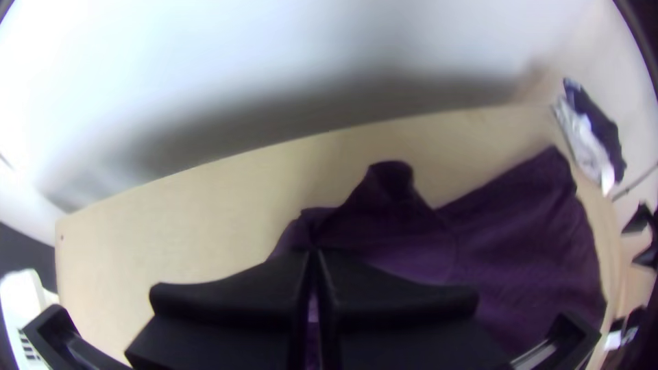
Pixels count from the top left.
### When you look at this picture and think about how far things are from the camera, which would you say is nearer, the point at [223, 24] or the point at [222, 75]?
point at [223, 24]

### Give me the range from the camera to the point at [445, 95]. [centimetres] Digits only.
53.1

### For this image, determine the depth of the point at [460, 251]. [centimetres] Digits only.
18.2

